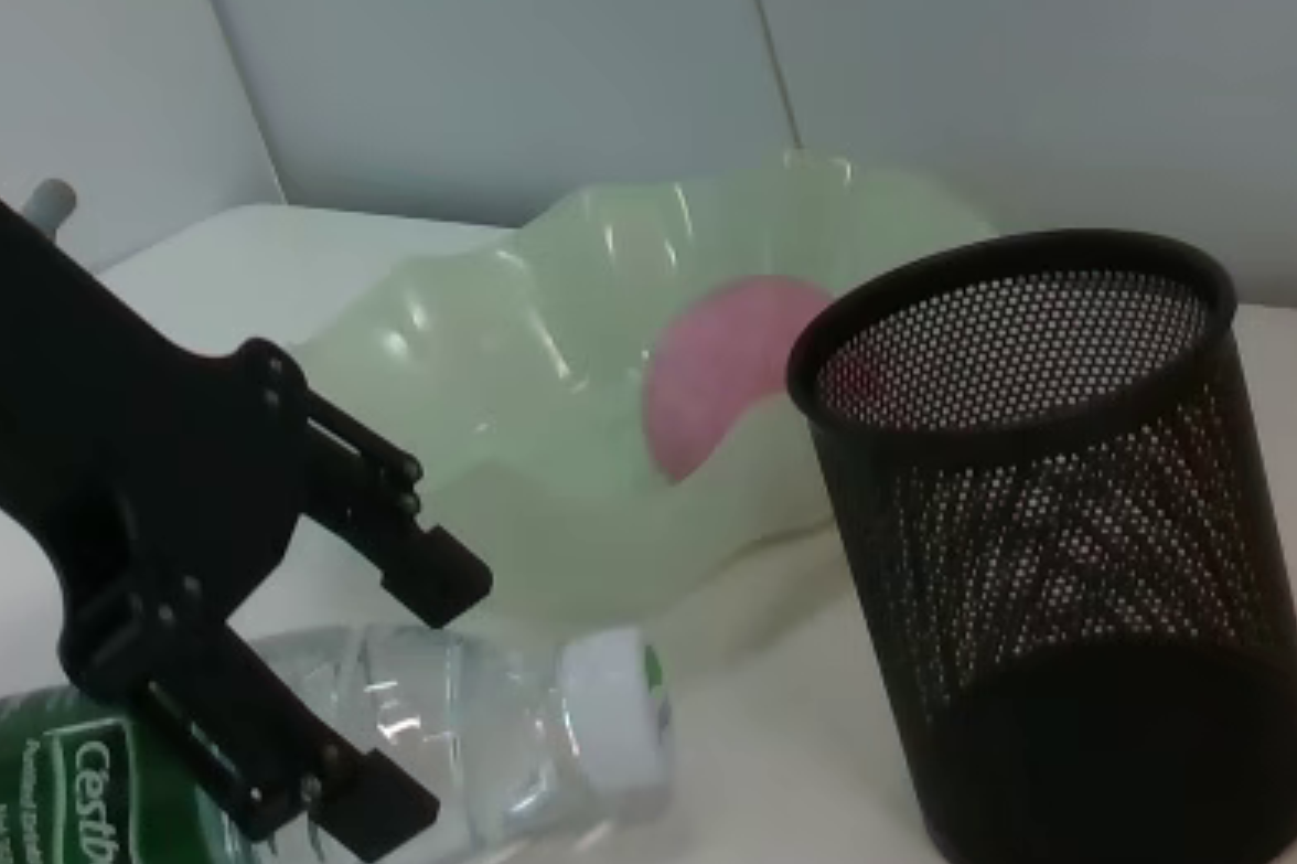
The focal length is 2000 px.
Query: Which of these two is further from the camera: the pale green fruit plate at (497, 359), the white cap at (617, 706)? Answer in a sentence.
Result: Of the pair the pale green fruit plate at (497, 359) and the white cap at (617, 706), the one farther out is the pale green fruit plate.
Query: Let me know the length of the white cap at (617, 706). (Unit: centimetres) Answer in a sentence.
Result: Physically, the white cap at (617, 706) is about 3.5 centimetres in length.
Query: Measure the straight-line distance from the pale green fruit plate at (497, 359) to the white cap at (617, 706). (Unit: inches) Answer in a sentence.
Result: distance from the pale green fruit plate at (497, 359) to the white cap at (617, 706) is roughly 8.8 inches
